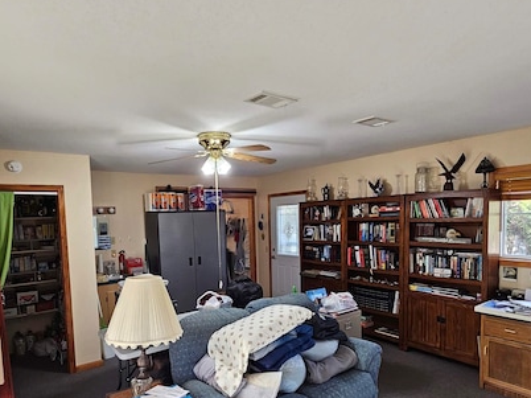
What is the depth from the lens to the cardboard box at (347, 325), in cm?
370.9
